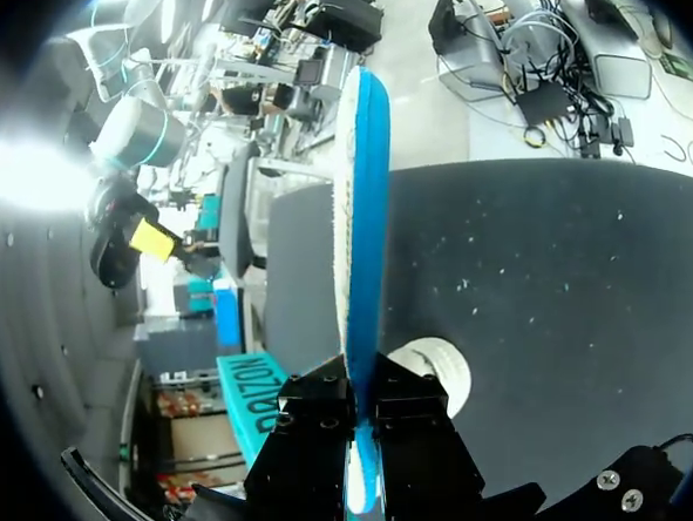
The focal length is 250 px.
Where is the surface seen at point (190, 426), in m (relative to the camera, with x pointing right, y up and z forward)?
(-2.562, -2.611, 2.715)

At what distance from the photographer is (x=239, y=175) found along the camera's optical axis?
120.4cm

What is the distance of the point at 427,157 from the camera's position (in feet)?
3.48

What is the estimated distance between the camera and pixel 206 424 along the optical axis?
2889mm

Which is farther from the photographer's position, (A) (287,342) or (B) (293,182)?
(B) (293,182)

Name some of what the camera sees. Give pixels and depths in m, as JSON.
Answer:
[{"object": "insole", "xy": [364, 201], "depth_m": 0.068}]

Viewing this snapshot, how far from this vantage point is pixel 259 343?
53.91 inches

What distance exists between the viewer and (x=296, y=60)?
58.88 inches

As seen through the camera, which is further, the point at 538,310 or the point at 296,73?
the point at 296,73

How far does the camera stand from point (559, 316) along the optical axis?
0.12 meters

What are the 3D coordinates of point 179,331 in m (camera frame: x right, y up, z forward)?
(-1.136, -0.467, 1.356)

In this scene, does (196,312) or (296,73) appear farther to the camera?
(196,312)

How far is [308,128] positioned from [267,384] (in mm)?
2123

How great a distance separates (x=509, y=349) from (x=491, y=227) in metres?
0.10

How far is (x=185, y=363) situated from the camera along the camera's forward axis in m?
1.37

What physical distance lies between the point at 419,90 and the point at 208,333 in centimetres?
201.5

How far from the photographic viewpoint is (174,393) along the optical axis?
110.87 inches

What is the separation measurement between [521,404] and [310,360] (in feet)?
1.21
